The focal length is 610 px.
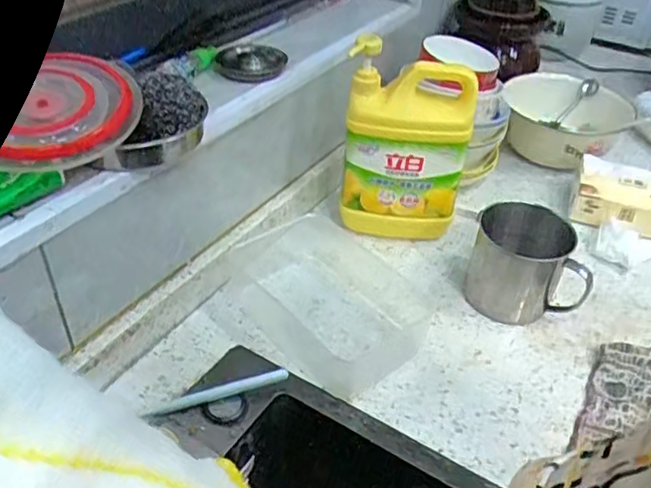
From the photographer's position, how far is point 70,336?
1.844 feet

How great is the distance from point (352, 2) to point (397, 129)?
12.60 inches

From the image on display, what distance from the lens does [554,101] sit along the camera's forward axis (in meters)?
1.095

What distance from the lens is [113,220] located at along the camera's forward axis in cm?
55.7

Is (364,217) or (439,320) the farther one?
(364,217)

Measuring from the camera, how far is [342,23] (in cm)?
88.6

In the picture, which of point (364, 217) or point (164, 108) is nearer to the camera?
point (164, 108)

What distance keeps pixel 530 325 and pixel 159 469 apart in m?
0.612

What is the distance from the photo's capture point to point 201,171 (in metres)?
0.630

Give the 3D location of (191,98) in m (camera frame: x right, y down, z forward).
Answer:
(-0.120, -0.130, 0.548)

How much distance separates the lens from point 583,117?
3.461ft

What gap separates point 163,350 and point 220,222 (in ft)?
0.509

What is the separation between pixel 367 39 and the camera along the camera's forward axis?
2.085ft

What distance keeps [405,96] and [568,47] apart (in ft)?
2.712

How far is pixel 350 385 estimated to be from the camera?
615mm

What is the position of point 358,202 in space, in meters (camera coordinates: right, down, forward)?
(0.041, -0.052, 0.766)

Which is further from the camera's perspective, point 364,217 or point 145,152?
point 364,217

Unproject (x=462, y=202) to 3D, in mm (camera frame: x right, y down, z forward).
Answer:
(195, -59, 866)

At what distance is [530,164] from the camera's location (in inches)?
39.17

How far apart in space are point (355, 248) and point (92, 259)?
33.6 cm

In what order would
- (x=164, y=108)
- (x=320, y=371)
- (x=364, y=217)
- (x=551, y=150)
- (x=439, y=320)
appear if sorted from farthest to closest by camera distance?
1. (x=551, y=150)
2. (x=364, y=217)
3. (x=439, y=320)
4. (x=320, y=371)
5. (x=164, y=108)

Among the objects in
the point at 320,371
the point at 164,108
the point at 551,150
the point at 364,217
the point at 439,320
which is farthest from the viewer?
the point at 551,150

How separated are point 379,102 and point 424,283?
222mm
